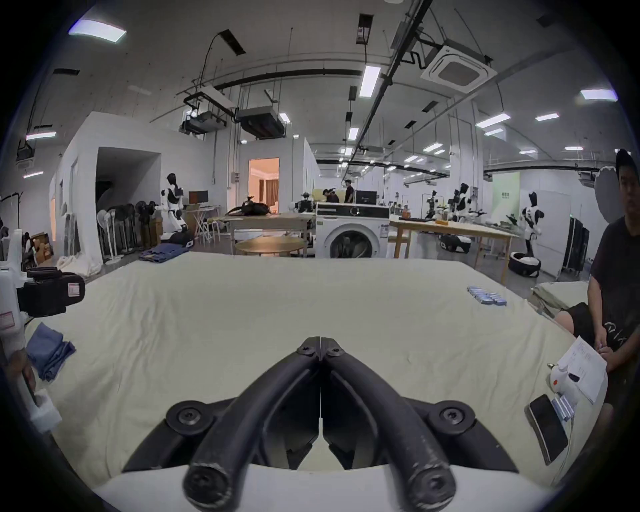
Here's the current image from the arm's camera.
(1) Give me the depth of the surface at (327, 240).
Solution: That's 1.49 m.
(2) Identify the one closer to the camera: the surface at (313, 127) or the surface at (267, 152).
Solution: The nearer one is the surface at (267, 152).
(3) At what distance from the camera does the surface at (390, 181) appear?
Solution: Roughly 7.46 m.
